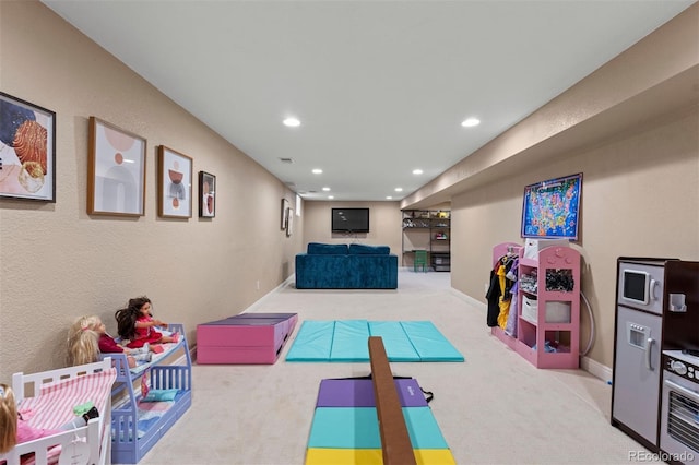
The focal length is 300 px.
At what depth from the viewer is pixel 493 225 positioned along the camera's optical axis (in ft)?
15.2

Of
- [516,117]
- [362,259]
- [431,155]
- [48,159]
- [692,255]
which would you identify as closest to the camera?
[48,159]

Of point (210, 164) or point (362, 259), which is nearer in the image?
point (210, 164)

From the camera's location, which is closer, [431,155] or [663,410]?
[663,410]

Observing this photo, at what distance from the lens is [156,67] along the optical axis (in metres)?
2.06

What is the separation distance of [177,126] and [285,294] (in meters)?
4.11

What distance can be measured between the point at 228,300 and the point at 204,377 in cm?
130

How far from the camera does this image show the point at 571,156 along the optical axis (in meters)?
3.02

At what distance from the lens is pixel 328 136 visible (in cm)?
352

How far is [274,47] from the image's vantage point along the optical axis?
181cm

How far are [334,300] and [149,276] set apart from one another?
3644 mm

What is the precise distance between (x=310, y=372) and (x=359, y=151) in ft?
9.35

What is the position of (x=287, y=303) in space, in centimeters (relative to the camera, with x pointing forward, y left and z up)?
(528, 109, -127)

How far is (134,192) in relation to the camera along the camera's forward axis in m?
2.12

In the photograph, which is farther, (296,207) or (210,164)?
(296,207)

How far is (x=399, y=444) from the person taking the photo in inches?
44.4

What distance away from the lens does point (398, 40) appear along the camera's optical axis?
1.74m

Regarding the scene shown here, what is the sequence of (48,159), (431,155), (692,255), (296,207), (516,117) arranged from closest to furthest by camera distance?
(48,159), (692,255), (516,117), (431,155), (296,207)

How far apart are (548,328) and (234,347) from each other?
9.88 feet

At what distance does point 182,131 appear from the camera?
277cm

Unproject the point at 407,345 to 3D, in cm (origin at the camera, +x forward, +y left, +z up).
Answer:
(327, -64, -124)

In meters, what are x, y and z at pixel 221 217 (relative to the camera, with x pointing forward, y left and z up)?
(3.60, 1.55, 0.18)

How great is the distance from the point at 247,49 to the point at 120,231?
147 centimetres
